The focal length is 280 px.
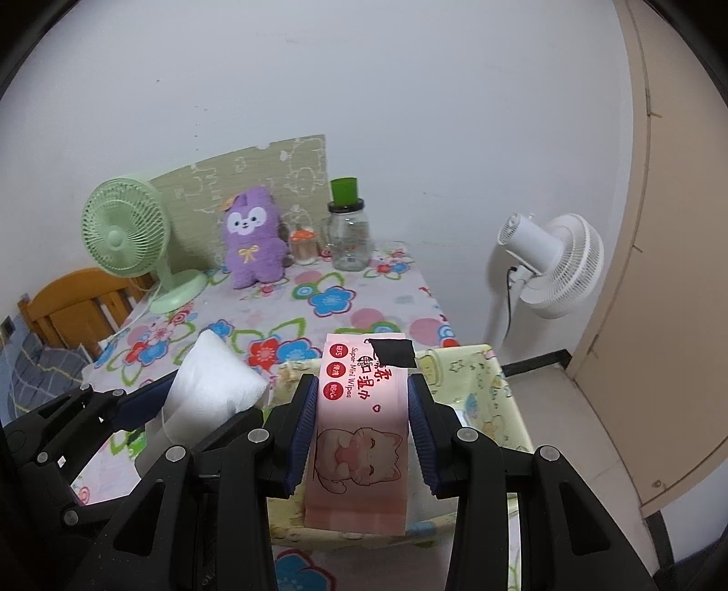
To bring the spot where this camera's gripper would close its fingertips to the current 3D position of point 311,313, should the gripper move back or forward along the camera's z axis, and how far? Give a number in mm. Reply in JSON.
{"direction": "forward", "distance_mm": 348}

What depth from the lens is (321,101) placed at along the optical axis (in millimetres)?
484

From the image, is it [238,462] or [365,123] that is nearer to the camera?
[238,462]

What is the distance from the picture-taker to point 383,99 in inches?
19.53

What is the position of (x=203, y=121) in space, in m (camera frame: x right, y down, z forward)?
(-0.366, -0.440, 0.459)

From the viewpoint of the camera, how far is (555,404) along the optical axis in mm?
1021

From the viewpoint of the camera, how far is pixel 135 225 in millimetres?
375

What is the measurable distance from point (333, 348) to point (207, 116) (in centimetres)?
66.1

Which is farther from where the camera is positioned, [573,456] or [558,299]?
[573,456]

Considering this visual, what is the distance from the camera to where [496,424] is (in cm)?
20.6

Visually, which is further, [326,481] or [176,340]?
[176,340]

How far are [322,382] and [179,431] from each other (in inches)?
2.95

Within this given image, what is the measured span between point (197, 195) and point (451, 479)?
740 millimetres

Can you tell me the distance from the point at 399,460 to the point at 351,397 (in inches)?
1.33

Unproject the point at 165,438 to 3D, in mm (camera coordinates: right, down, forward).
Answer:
(-93, 60, 98)

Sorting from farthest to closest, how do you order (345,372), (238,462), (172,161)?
(172,161), (345,372), (238,462)

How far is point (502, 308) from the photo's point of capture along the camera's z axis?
89.4cm

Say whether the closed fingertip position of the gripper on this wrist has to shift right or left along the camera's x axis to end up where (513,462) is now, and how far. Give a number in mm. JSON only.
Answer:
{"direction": "right", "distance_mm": 45}

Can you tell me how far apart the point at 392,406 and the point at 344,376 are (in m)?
0.026

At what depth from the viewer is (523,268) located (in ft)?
2.020

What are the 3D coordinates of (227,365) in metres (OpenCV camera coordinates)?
(-0.068, 0.027, 0.128)

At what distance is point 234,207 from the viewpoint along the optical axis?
554 millimetres

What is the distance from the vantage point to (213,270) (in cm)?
66.6

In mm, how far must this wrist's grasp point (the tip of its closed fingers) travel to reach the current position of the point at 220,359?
75

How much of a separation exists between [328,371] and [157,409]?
100 millimetres

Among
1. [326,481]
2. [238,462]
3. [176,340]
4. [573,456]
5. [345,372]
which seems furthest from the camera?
[573,456]

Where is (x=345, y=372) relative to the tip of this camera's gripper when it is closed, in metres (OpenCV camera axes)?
(-0.008, -0.009, -0.006)
